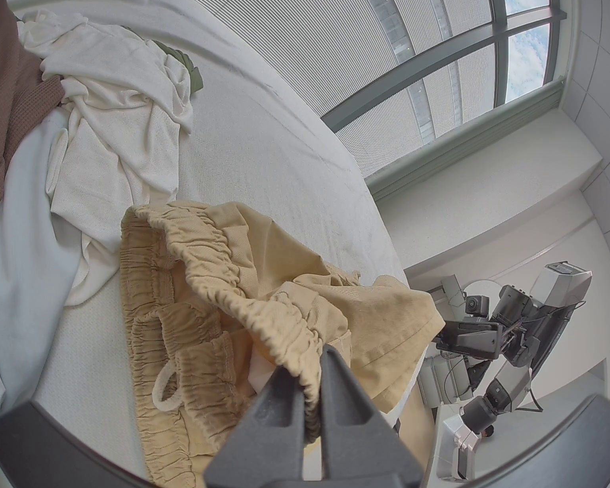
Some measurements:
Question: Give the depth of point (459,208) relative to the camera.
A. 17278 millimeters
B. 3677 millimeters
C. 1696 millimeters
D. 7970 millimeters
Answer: C

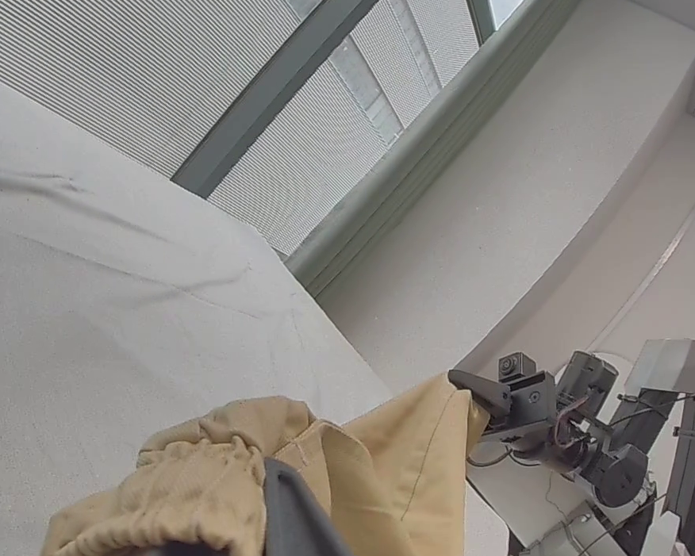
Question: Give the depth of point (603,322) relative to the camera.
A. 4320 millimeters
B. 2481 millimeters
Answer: B

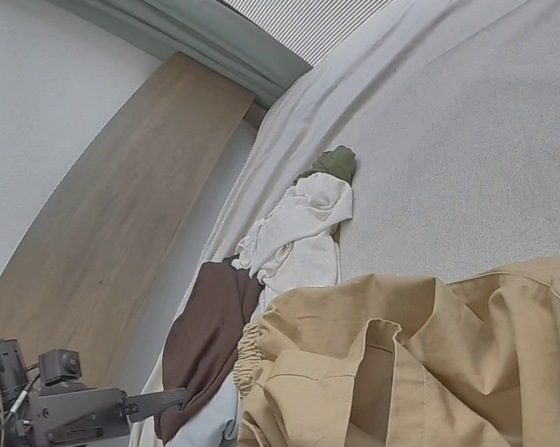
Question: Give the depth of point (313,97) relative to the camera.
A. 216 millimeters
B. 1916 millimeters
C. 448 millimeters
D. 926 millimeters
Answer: D

